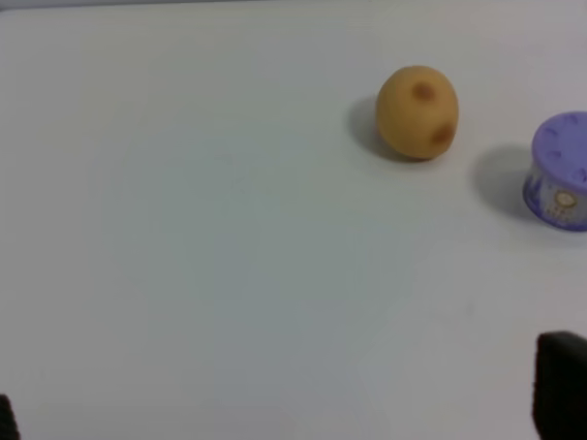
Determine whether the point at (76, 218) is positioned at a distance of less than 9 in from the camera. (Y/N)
N

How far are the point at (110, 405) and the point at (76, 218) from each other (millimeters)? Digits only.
154

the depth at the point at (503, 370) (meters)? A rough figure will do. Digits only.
0.38

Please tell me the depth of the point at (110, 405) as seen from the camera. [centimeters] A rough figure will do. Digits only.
36

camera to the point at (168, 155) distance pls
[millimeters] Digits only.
505

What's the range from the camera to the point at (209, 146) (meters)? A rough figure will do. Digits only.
0.51

